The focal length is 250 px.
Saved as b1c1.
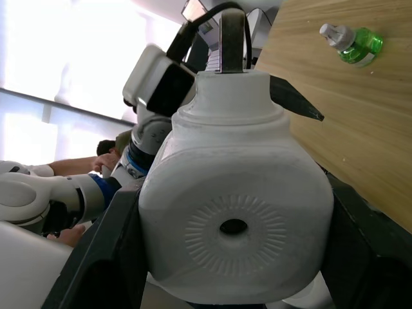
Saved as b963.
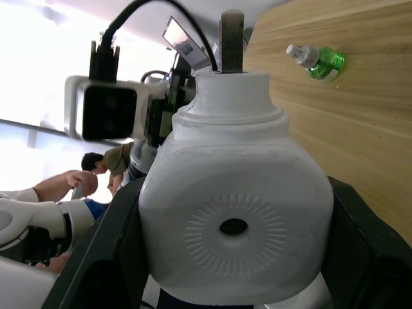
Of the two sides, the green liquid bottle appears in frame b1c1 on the right.
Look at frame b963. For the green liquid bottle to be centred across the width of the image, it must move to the left.
